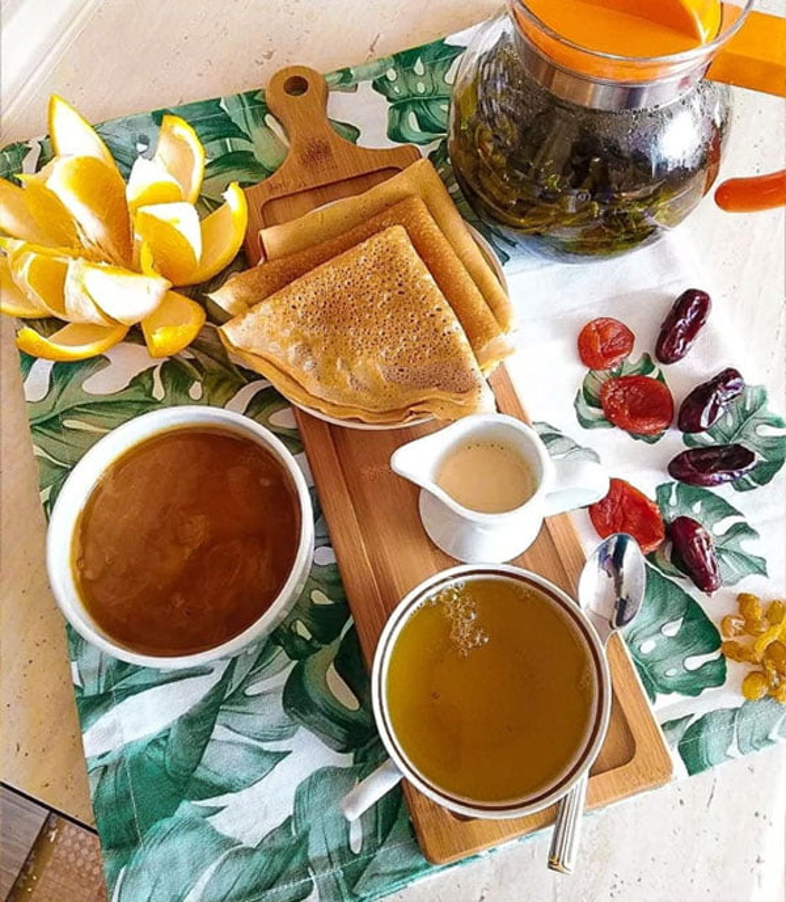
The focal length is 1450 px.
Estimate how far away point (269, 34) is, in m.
0.744
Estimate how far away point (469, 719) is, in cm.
56.2
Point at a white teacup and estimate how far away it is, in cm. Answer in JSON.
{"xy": [398, 750], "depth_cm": 54.8}
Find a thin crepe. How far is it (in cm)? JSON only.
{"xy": [426, 249], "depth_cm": 63.3}
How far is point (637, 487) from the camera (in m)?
0.640
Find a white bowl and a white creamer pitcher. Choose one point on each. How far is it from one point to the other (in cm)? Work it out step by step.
White bowl: pixel (85, 488), depth ≈ 59.1 cm
White creamer pitcher: pixel (508, 523), depth ≈ 57.0 cm
Gap across the image ≈ 17.2 cm
Depth gap = 59.1 − 57.0 = 2.1 cm
Straight-line distance = √(gap across the image² + depth gap²) = √(17.2² + 2.1²) = 17.3 cm
